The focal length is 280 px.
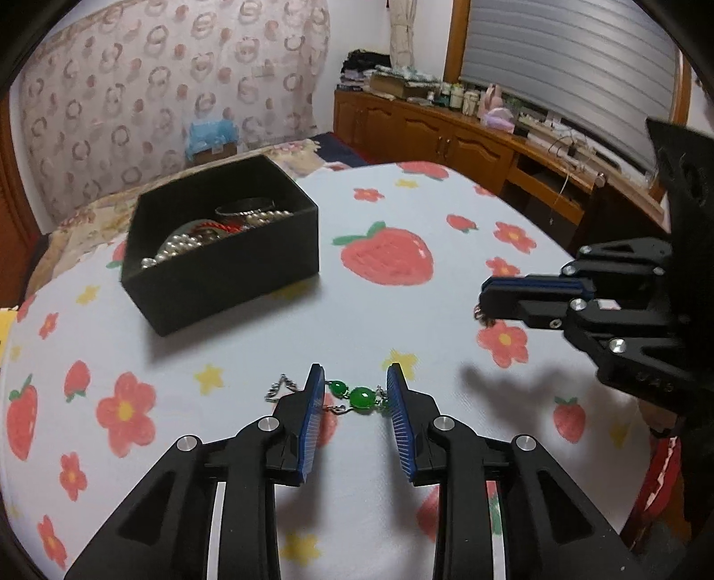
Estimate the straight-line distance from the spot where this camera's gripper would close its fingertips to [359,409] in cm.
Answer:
2.4

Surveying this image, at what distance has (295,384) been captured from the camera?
146mm

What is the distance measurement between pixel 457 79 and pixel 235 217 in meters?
1.987

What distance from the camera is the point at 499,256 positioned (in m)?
0.242

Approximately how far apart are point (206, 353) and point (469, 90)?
1.950m

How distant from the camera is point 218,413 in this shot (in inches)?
5.06

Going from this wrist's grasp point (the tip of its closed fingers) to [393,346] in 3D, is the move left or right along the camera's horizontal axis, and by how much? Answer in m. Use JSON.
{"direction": "right", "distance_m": 0.023}

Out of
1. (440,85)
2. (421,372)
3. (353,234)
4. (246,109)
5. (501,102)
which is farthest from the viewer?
(246,109)

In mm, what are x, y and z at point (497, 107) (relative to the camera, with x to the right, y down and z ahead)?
(762, -1067, 1060)

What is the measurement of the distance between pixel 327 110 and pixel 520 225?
7.072 feet

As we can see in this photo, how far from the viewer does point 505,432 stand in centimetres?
13.3

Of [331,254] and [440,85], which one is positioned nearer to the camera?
[331,254]

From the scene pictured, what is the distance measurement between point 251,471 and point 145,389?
0.418ft

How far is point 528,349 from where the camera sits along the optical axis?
172mm

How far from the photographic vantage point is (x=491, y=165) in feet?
3.481

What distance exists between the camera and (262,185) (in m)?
0.237

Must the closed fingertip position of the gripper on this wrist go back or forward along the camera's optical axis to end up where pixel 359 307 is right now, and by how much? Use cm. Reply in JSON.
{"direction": "forward", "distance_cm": 5.5}

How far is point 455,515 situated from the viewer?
0.044 meters

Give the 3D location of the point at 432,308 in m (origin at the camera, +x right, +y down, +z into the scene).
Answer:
(0.054, 0.003, 0.191)

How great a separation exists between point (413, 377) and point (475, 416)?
45 mm

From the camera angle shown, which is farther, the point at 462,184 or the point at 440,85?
the point at 440,85

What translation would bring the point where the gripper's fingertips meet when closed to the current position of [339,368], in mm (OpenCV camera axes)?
(-10, 3, 25)

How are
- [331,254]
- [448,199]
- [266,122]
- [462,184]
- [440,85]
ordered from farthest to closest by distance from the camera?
1. [266,122]
2. [440,85]
3. [462,184]
4. [448,199]
5. [331,254]

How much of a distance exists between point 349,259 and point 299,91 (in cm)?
206.5

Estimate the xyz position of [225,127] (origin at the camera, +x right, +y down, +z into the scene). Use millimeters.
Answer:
(-910, -1215, 1448)

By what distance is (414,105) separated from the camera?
1246 mm
